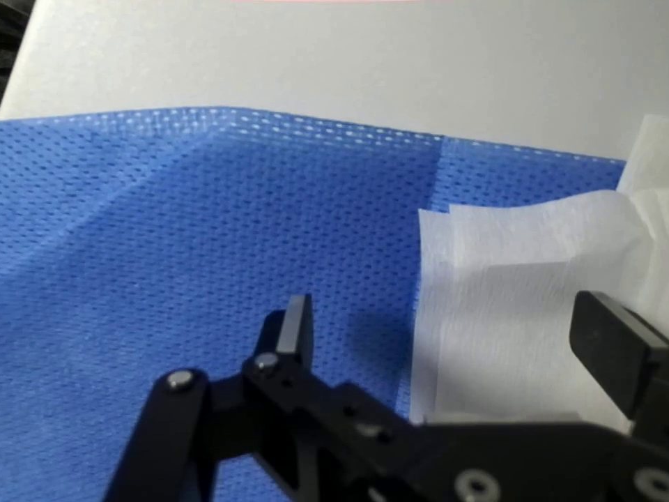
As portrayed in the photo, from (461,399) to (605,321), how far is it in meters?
0.07

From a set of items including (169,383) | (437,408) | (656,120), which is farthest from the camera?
(437,408)

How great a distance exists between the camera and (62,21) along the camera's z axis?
17.3cm

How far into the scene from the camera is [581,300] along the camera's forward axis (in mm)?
153

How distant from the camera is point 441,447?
0.08 meters

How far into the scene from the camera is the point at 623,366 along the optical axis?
0.421ft

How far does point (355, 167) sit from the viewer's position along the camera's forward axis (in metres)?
0.18

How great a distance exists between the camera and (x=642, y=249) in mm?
167

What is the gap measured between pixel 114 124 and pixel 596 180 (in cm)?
17.9

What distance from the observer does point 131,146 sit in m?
0.18

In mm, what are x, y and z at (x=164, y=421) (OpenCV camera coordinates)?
(-33, 33, 94)

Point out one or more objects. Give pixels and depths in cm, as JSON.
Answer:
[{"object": "blue cloth", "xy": [150, 243], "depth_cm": 18.6}, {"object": "napkin", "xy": [521, 243], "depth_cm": 16.8}]

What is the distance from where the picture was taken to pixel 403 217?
18.6cm

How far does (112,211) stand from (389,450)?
0.15 metres

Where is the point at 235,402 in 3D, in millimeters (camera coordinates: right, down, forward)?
(-22, 34, 109)

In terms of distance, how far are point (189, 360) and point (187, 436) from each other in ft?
0.37

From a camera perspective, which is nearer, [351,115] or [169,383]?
[169,383]

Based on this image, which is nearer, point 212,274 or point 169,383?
point 169,383
